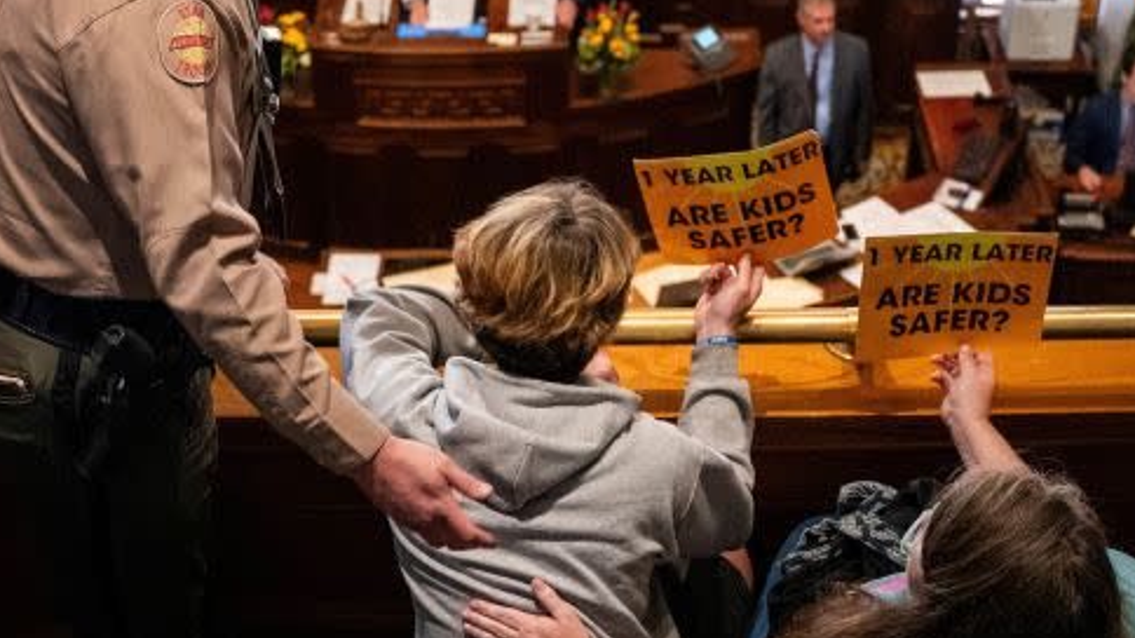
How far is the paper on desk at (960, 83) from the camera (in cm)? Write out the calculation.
Endpoints: (916, 83), (991, 83)
True span ≈ 35.2 cm
Span in pixels = 991 − 916 = 75 px
Focal length ≈ 1530 px
Distance = focal length × true span / span in pixels = 1530 × 35.2 / 75 = 718.1 cm
